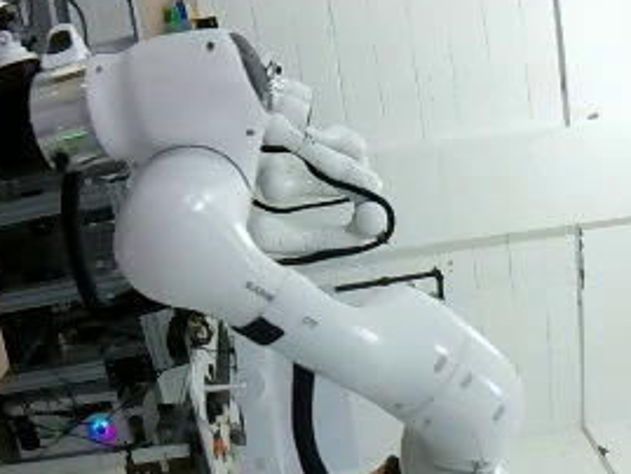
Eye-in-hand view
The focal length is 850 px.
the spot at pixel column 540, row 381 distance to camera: 4.5 metres
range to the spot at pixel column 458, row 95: 4.0 metres
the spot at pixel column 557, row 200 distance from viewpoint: 4.2 metres
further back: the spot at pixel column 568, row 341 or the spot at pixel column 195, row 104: the spot at pixel column 568, row 341
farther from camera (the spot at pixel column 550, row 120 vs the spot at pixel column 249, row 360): the spot at pixel column 550, row 120
